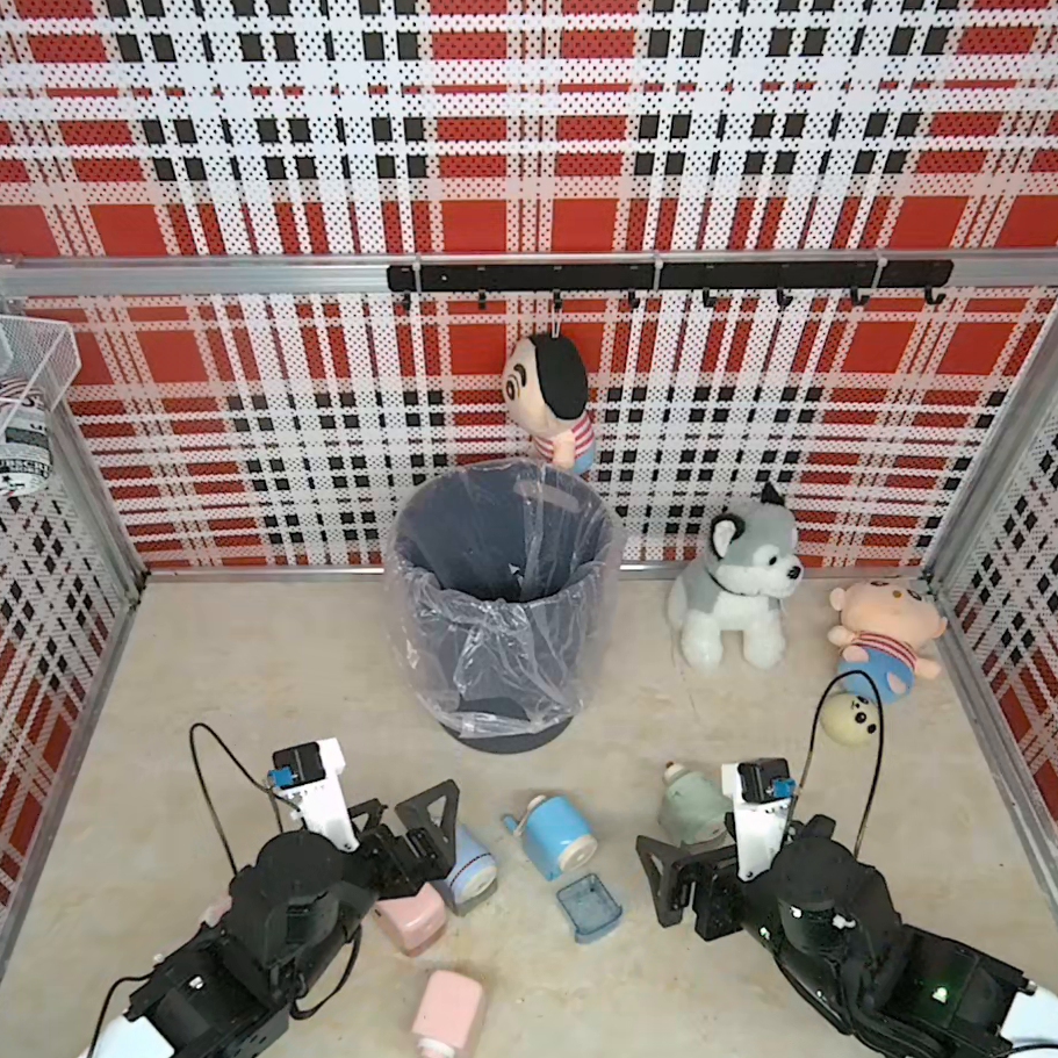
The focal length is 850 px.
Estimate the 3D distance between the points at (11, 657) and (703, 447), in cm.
89.9
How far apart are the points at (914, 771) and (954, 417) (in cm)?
45.5
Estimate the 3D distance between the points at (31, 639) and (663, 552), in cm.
86.5
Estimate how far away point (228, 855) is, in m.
0.551
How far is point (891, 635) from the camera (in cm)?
107.3
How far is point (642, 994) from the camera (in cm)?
86.5
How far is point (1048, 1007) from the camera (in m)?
0.527
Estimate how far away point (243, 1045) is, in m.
0.550
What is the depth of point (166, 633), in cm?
118.7
